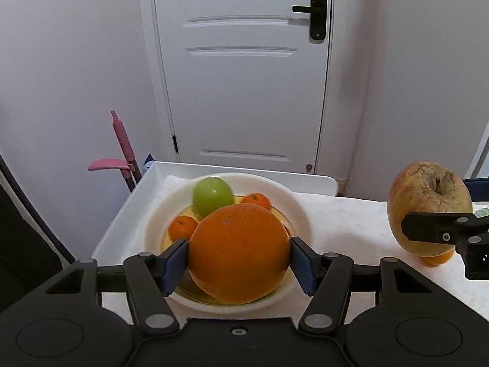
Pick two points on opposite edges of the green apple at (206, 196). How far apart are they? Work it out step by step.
Actual span ≈ 4.9 cm
Opposite edges: (192, 203), (229, 186)
Span in the image = √((229 - 192)² + (203 - 186)²) = 41 px
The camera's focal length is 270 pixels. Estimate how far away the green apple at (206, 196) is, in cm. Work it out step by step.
Distance from the camera = focal length × actual span / span in the image = 270 × 4.9 / 41 = 32.3 cm
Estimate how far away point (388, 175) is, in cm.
82.5
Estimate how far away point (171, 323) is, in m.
0.060
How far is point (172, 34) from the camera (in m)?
1.061
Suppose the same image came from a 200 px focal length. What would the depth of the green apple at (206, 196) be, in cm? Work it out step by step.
Distance from the camera = focal length × actual span / span in the image = 200 × 4.9 / 41 = 23.9 cm
